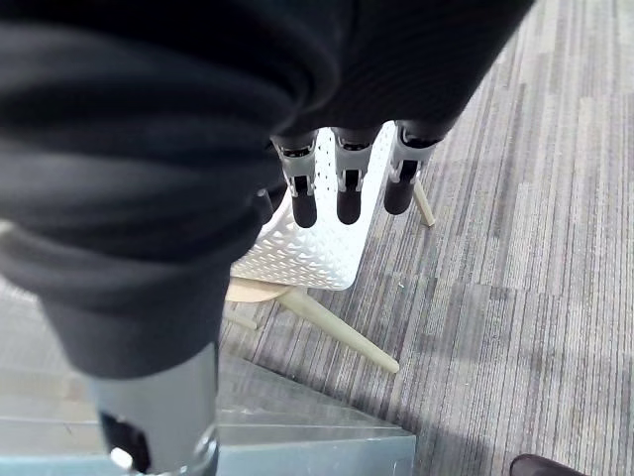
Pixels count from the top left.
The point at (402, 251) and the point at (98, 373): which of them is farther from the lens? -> the point at (402, 251)
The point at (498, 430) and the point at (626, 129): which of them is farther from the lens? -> the point at (626, 129)
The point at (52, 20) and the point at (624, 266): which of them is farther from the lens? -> the point at (624, 266)
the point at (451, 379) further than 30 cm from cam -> yep
